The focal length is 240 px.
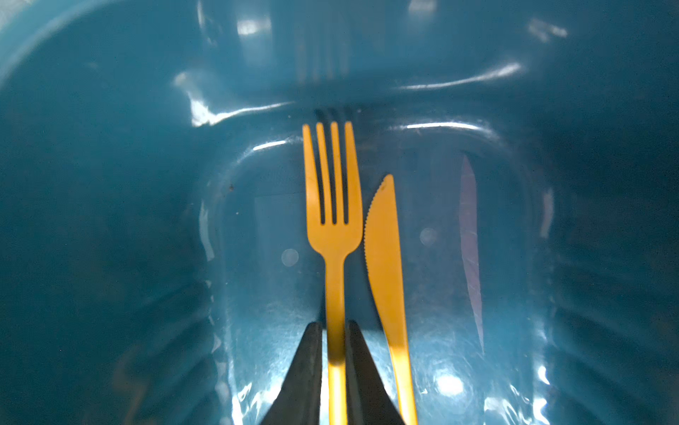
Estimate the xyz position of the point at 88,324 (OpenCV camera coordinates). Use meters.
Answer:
(-0.066, 0.031, 0.064)

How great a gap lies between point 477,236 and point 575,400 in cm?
6.3

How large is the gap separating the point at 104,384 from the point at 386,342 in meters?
0.093

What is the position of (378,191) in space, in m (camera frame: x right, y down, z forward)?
(0.018, -0.005, 0.095)

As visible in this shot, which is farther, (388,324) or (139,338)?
(388,324)

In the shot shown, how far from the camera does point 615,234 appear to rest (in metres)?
0.069

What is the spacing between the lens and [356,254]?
0.099m

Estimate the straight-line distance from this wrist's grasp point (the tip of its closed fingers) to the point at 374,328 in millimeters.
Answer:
20

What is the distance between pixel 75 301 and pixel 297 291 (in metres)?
0.067

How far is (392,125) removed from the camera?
90 mm

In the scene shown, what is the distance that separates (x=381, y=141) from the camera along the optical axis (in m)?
0.092

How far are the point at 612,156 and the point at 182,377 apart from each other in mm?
156

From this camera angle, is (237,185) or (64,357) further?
(237,185)

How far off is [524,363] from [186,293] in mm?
137

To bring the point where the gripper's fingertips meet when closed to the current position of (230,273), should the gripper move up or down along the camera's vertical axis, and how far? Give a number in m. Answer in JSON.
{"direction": "up", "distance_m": 0.022}

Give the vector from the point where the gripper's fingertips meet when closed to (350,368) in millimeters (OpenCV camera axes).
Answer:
(6, -4, -23)

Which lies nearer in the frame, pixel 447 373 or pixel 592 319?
pixel 592 319

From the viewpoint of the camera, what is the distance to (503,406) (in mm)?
97

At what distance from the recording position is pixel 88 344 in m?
0.064

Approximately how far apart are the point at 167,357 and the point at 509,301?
0.427 ft

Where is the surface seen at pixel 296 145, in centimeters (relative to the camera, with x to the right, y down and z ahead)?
(-1.5, -2.2, 9.6)

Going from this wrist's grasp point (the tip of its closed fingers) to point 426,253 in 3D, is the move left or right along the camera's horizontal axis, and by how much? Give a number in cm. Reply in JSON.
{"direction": "right", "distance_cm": 3.8}

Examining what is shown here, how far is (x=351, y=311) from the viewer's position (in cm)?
10.1

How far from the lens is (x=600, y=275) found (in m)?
0.074

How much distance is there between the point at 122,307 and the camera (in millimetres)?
72
